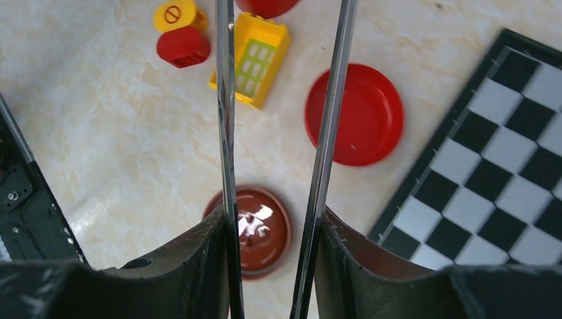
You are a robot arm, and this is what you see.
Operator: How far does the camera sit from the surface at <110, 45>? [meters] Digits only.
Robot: 0.45
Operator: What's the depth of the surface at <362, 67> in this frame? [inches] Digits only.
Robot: 13
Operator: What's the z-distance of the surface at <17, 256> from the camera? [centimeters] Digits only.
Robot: 47
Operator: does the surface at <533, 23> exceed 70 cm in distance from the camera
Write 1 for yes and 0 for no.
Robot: 0
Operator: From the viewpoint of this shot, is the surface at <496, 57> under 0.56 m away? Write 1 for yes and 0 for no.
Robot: 1
